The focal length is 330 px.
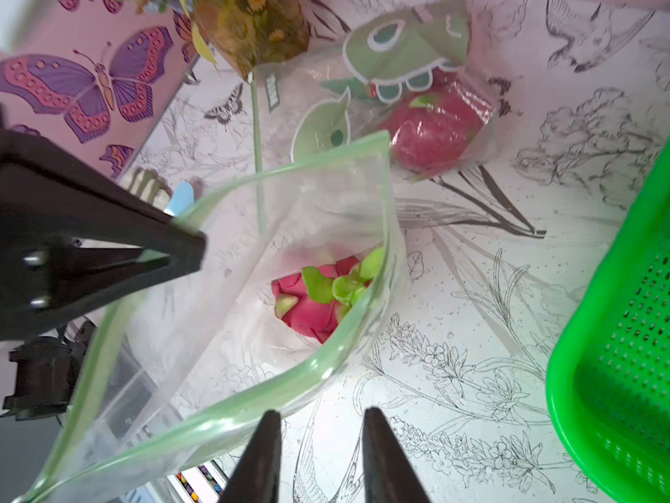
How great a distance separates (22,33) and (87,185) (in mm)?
55

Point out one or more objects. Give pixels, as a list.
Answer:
- dragon fruit [314, 300]

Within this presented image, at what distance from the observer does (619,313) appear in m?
0.34

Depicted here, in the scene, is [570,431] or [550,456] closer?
[570,431]

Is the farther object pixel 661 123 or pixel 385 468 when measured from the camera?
pixel 661 123

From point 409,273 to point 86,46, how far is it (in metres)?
0.65

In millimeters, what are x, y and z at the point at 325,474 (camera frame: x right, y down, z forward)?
(-12, 236, 389)

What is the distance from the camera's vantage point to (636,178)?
0.36 meters

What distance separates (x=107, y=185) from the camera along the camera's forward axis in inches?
5.28

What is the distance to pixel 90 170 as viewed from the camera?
0.13 meters

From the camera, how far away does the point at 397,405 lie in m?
0.38

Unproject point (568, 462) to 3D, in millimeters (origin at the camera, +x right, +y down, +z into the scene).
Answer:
(215, 181, 327)

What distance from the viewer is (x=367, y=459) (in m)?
0.09

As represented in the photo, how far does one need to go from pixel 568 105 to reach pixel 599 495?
14.63 inches

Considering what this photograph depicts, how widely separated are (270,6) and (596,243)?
489mm

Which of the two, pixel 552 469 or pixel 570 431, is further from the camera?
pixel 552 469

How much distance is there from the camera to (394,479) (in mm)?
71

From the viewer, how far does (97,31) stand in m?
0.55
